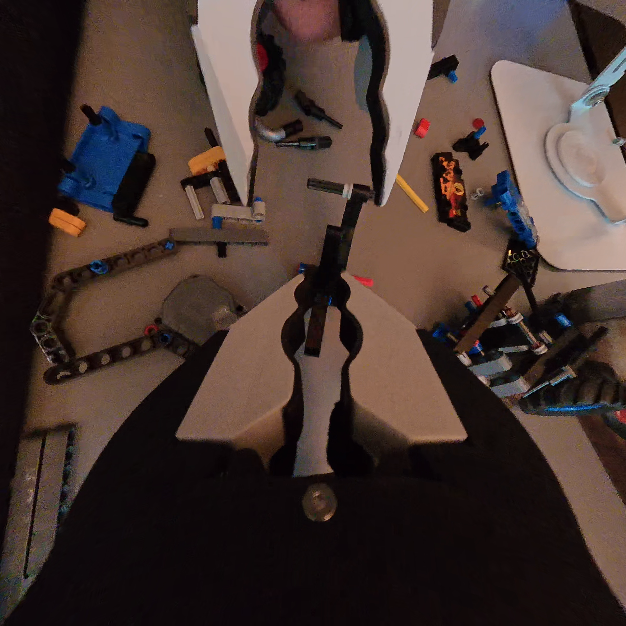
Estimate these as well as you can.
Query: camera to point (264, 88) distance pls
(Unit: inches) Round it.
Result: About 7 in.
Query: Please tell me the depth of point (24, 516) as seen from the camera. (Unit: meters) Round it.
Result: Roughly 0.13 m from the viewpoint.
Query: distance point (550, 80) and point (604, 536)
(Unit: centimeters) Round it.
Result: About 42 cm apart.
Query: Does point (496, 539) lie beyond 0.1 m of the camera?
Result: No
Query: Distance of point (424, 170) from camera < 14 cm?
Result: No
